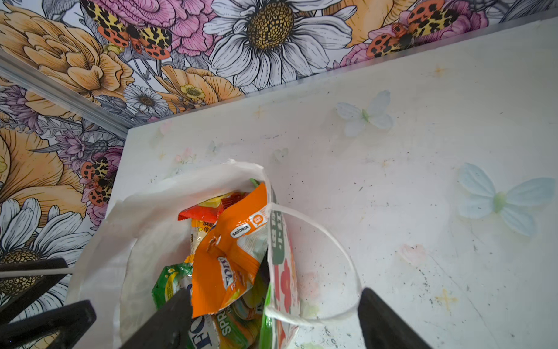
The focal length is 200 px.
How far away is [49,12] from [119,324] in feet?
1.840

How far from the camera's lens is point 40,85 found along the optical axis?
54.5cm

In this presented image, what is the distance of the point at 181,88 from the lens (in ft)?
1.906

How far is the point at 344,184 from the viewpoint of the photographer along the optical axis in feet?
1.294

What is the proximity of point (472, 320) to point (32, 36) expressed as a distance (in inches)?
37.34

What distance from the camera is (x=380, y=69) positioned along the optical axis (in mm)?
447

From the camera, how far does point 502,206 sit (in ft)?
1.005

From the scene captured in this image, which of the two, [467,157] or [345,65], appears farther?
[345,65]

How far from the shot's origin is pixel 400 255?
328 millimetres

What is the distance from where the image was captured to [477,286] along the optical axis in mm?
287

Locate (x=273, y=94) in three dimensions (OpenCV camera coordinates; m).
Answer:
(-0.015, -0.189, 0.532)

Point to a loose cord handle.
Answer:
(332, 240)

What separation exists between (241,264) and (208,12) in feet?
1.409

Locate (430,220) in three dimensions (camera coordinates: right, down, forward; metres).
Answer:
(0.242, 0.069, 0.330)

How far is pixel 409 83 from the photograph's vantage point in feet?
1.360

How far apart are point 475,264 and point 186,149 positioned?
648mm

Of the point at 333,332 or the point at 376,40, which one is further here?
the point at 376,40

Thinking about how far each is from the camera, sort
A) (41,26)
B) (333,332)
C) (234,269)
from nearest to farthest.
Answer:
(234,269)
(333,332)
(41,26)
